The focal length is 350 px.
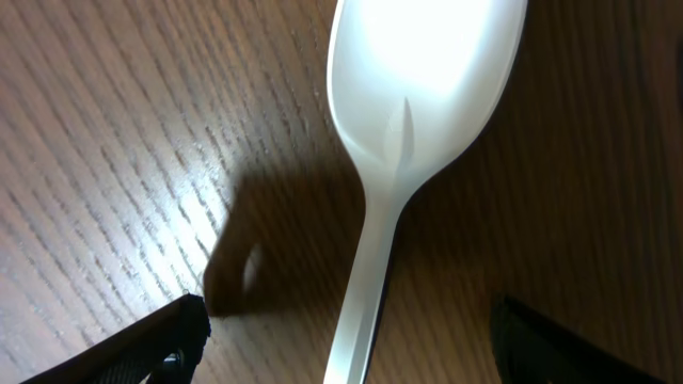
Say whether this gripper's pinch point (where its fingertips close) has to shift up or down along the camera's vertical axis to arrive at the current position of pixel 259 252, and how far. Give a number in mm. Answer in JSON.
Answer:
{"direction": "up", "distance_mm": 17}

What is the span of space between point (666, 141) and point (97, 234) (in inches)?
5.95

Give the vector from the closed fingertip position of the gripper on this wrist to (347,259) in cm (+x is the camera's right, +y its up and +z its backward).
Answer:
(0.2, 1.5, -0.1)

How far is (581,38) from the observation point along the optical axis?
0.080m

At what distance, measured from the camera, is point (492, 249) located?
0.094 meters

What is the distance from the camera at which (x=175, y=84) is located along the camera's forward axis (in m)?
0.084

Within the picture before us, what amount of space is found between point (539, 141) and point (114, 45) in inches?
4.17

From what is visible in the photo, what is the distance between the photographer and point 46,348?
0.105 m

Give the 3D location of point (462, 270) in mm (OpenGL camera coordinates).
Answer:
(33, -22, -96)

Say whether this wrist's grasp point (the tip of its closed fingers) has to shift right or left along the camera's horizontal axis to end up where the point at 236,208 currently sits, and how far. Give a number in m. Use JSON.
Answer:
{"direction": "left", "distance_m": 0.028}

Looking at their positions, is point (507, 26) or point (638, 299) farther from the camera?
point (638, 299)

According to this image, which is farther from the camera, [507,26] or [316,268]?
[316,268]

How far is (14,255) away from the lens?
3.81 inches

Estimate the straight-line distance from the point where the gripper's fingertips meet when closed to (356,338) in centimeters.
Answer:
1.3

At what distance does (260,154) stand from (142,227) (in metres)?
0.039

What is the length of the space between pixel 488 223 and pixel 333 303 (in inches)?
1.90

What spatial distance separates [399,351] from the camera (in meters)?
0.104

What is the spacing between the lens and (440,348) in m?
0.103

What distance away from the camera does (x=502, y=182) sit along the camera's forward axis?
89 millimetres

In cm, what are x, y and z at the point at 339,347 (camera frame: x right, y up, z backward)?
(-0.1, -4.6, -10.4)

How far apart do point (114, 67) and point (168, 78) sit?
13 mm

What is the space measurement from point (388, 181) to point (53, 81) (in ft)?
0.282

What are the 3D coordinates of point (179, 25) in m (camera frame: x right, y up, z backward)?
(-0.038, 0.039, -0.080)

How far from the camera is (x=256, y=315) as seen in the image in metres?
0.101
